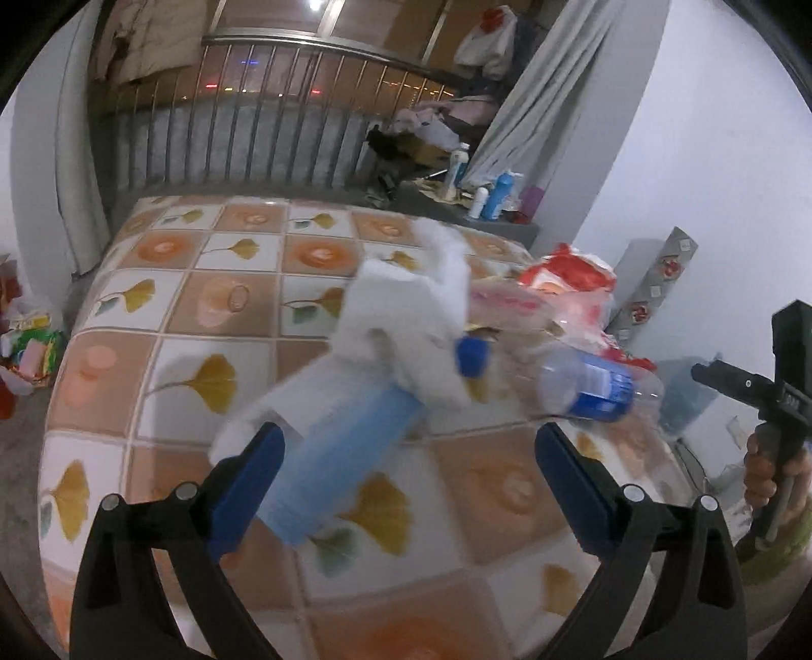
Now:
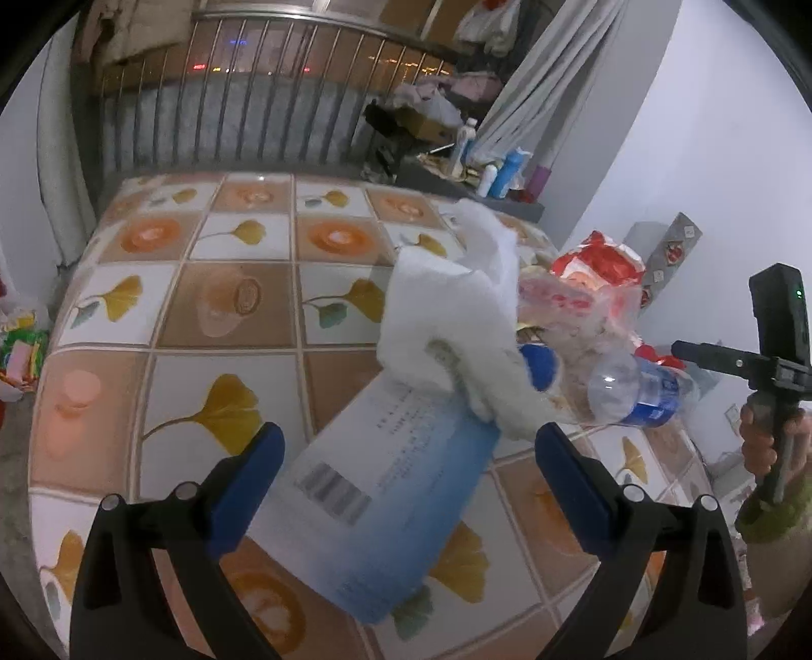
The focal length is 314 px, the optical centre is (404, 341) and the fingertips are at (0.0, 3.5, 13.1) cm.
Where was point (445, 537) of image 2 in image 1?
[366, 486]
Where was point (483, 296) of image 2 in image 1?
[425, 297]
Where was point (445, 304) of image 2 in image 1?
[392, 304]
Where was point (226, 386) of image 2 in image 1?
[214, 362]
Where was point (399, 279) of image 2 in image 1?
[358, 285]
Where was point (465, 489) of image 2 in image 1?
[384, 448]
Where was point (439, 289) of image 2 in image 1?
[388, 292]
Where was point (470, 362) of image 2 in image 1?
[399, 344]
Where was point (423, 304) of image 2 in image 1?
[373, 303]
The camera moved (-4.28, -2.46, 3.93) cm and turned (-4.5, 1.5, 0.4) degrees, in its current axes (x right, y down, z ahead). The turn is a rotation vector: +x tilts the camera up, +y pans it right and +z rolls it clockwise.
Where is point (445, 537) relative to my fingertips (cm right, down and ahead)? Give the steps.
In image 1: (366, 486)
Lens distortion: too large to triangulate
Depth by eye ~ 11.2 cm
Right of the camera ~ 1.7 cm
Down from the camera ~ 8.2 cm
From the fingertips = (right, down, depth) - fingertips = (1.7, 8.2, 11.2) - (0.0, 3.5, 13.1) = (1.7, 4.7, -1.9) cm
Between the fingers? no
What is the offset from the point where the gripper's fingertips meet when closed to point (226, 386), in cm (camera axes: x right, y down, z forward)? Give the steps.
In image 1: (214, 362)
Lens distortion: significant, but it mostly cancels in the depth
Corrected for the turn = (214, 362) rotated by (4.5, -1.5, -0.4) degrees = (203, 339)
Shift in y = 339 - 386 = -47 px
Pixels from centre = 339 - 341 = -2 px
Depth = (focal length * move down - pixels from centre * move ahead) / shift = (314 * (-2.46) - (-2) * 3.93) / (-47) = (-772.44 - (-7.86)) / (-47) = -764.58 / (-47) = 16.3 cm
Right of the camera ~ -10.6 cm
Down from the camera ~ 2.6 cm
From the fingertips = (right, down, depth) - fingertips = (-10.6, 2.6, 16.3) - (0.0, 3.5, 13.1) = (-10.6, -0.9, 3.2) cm
Between the fingers? no
